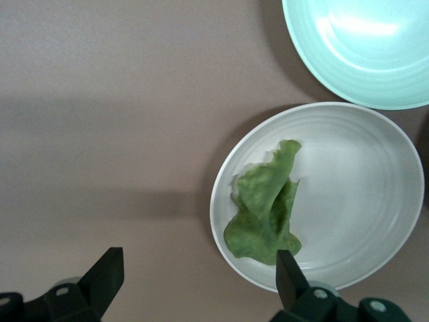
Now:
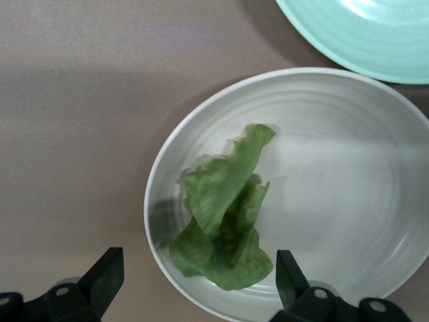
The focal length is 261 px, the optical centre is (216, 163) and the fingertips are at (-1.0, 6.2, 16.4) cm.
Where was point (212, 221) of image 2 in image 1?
[264, 208]
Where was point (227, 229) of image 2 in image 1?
[271, 214]
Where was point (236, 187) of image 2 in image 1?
[280, 183]
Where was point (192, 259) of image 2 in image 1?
[246, 240]
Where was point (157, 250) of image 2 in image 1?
[217, 236]
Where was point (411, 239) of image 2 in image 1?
[400, 217]
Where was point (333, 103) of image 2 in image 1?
[339, 123]
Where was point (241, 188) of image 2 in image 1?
[283, 184]
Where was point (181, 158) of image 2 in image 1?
[233, 167]
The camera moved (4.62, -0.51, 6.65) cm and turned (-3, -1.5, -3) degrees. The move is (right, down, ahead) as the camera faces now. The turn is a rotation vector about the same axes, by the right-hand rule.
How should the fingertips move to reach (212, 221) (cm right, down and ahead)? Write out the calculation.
In image 1: (264, 208)
Lens distortion: small
Without the rotation = (264, 208) rotated by (3, 1.5, 3) degrees = (269, 197)
Parallax in x = 269 - 212 = 57 px
Pixels from centre = 269 - 216 = 53 px
Depth = (focal length * move right - pixels from centre * move ahead) / parallax = (261 * 4.62 - 53 * 6.65) / 57 = (1205.82 - 352.45) / 57 = 853.37 / 57 = 15.0 cm
Right of the camera = (x - centre x) * depth / focal length = (212 - 216) * 15.0 / 261 = -0.2 cm
Down from the camera = (y - centre y) * depth / focal length = (221 - 163) * 15.0 / 261 = 3.3 cm
Offset = (right, down, depth) - fingertips = (-0.2, 3.3, 15.0) - (-1.0, 6.2, 16.4) = (0.8, -2.9, -1.4) cm
Between the fingers? no
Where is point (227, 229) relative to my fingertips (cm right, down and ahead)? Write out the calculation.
In image 1: (271, 214)
Lens distortion: small
Without the rotation = (271, 214) rotated by (3, 1.5, 3) degrees = (275, 203)
Parallax in x = 275 - 227 = 48 px
Pixels from centre = 275 - 216 = 59 px
Depth = (focal length * move right - pixels from centre * move ahead) / parallax = (261 * 4.62 - 59 * 6.65) / 48 = (1205.82 - 392.35) / 48 = 813.47 / 48 = 16.9 cm
Right of the camera = (x - centre x) * depth / focal length = (227 - 216) * 16.9 / 261 = 0.7 cm
Down from the camera = (y - centre y) * depth / focal length = (229 - 163) * 16.9 / 261 = 4.3 cm
Offset = (right, down, depth) - fingertips = (0.7, 4.3, 16.9) - (-1.0, 6.2, 16.4) = (1.7, -1.9, 0.5) cm
Between the fingers? no
